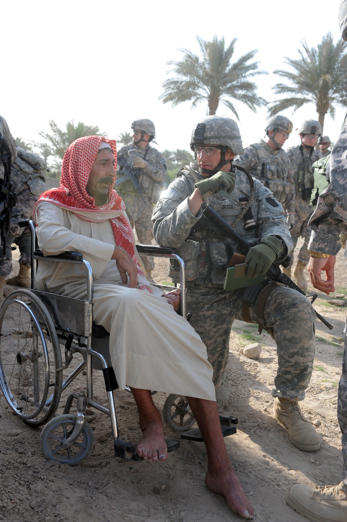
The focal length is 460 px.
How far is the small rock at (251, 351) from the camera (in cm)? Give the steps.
Edge pixels: (242, 350), (261, 350)
Physical size: about 17.0 cm
Size in pixels = 261 - 242 = 19 px
Distance from the camera = focal length * physical size / size in pixels = 460 * 17.0 / 19 = 411.6 cm
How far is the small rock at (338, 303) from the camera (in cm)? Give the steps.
Edge pixels: (328, 301), (346, 303)
Physical size: about 27.1 cm
Size in pixels = sqrt((346 - 328)^2 + (303 - 301)^2) = 18 px
Distance from the camera = focal length * physical size / size in pixels = 460 * 27.1 / 18 = 692.6 cm
